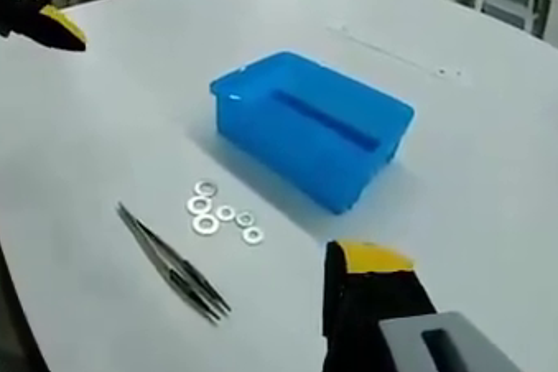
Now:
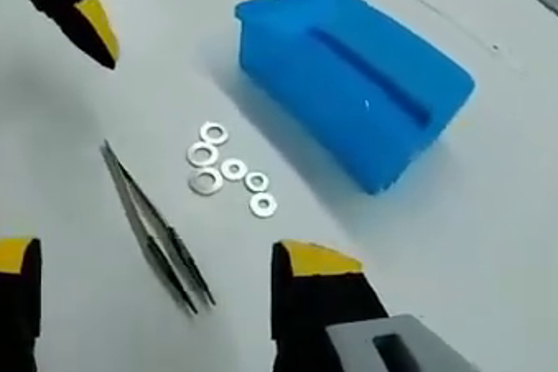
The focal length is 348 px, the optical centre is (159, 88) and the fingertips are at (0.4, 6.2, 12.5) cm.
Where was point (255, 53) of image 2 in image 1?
[230, 119]
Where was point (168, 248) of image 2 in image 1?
[186, 276]
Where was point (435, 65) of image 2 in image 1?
[379, 104]
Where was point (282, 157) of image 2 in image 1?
[262, 197]
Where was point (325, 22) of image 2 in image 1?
[285, 85]
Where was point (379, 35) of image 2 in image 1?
[331, 89]
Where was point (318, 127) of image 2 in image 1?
[288, 170]
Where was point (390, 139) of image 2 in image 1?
[348, 169]
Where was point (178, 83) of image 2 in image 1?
[168, 150]
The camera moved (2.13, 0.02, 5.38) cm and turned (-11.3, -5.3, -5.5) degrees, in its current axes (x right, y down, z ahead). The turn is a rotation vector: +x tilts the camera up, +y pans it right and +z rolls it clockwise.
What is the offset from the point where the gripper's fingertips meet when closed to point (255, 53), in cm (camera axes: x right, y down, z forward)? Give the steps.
Match in image 1: (230, 119)
Lens distortion: small
Corrected for the turn = (230, 119) rotated by (11.3, 5.3, 5.5) degrees = (264, 59)
Disparity in x = 264 - 255 = 9 px, too small to triangulate
Depth by eye ~ 25.1 cm
Right of the camera ~ 7.2 cm
Down from the camera ~ -2.6 cm
From the fingertips = (right, down, depth) - fingertips = (7.2, -2.6, 25.1) - (0.4, 6.2, 12.5) = (6.8, -8.8, 12.6) cm
Between the fingers? no
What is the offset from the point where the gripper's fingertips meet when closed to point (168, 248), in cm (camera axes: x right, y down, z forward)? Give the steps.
Match in image 1: (186, 276)
Lens distortion: too large to triangulate
Depth by eye ~ 16.7 cm
Right of the camera ~ 0.5 cm
Down from the camera ~ 8.3 cm
From the fingertips = (right, down, depth) - fingertips = (0.5, 8.3, 16.7) - (0.4, 6.2, 12.5) = (0.1, 2.1, 4.2) cm
Between the fingers? no
